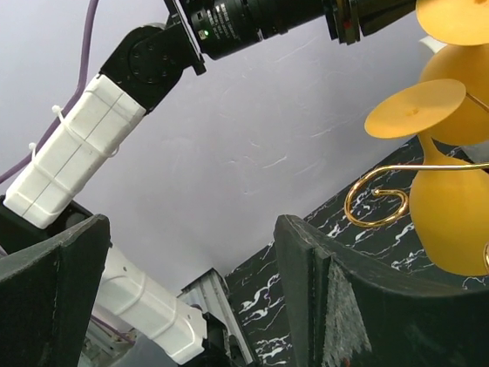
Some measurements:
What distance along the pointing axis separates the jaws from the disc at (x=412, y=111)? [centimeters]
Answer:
13.3 cm.
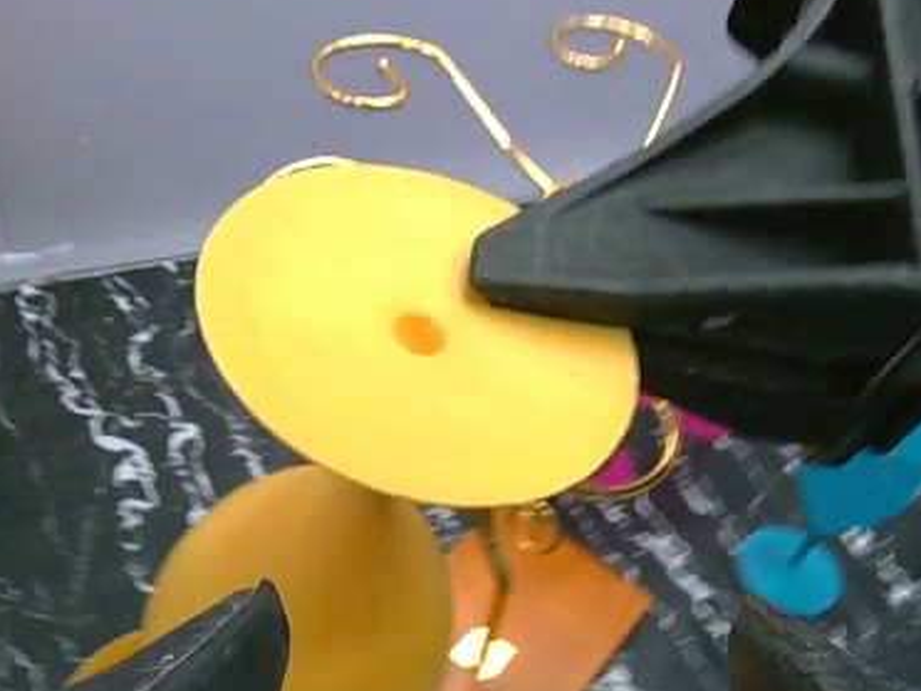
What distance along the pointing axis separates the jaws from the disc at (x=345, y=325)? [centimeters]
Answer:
3.6 cm.
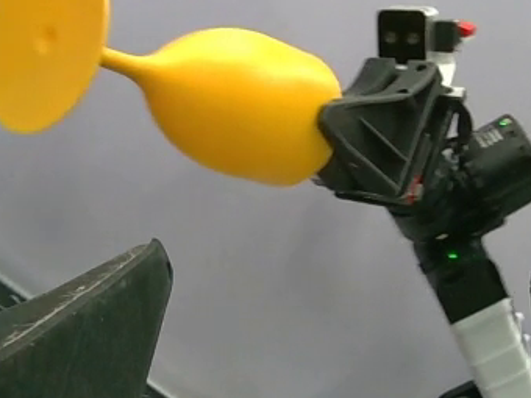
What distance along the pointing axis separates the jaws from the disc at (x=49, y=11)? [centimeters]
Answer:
10.7 cm.
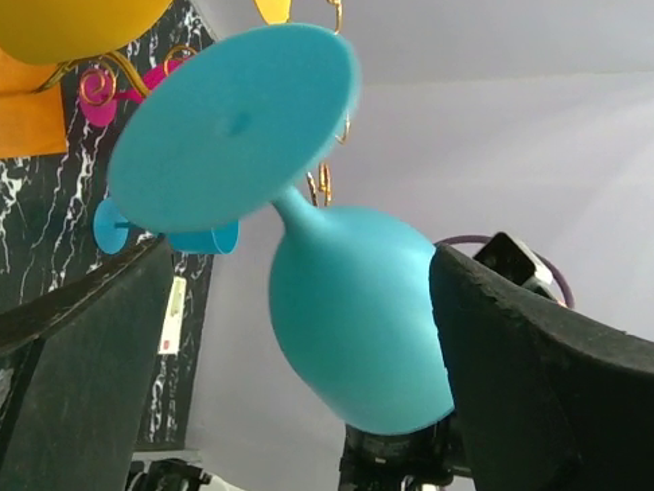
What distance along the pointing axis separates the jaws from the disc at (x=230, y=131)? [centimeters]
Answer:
1.8 cm.
